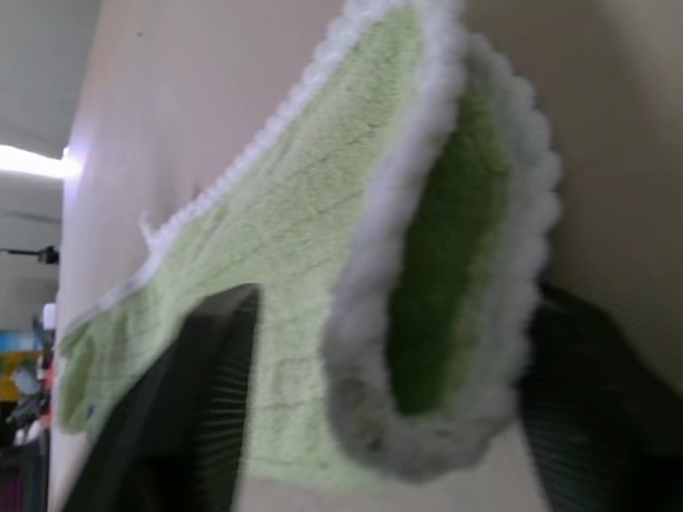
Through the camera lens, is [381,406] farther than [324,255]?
No

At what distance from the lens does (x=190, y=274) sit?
0.713 ft

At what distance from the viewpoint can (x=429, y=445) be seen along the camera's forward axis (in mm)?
69

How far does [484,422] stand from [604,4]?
0.071 m

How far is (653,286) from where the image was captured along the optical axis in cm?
7.8

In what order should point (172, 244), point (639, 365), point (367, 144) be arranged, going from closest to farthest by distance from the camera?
point (639, 365)
point (367, 144)
point (172, 244)

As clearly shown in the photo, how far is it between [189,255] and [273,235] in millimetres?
81

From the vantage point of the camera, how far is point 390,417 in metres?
0.068

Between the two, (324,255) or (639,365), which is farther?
(324,255)

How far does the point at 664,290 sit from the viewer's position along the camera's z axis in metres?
0.078

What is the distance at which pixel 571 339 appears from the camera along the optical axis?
0.068 meters

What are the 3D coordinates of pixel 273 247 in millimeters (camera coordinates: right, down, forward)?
(-20, -3, 154)

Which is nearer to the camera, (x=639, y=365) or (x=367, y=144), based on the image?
(x=639, y=365)

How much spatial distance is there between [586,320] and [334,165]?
7.5 cm

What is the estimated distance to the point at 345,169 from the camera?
126 millimetres

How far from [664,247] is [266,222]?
0.109 meters

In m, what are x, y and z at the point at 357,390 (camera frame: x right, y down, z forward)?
(0.002, 0.018, 0.069)

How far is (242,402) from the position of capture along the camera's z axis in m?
0.077

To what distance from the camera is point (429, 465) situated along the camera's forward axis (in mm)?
70

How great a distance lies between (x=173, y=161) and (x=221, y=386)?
0.843ft

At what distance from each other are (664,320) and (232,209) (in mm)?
141

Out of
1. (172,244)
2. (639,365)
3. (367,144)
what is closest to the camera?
(639,365)

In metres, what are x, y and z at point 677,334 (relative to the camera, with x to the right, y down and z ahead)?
(0.049, 0.012, 0.076)
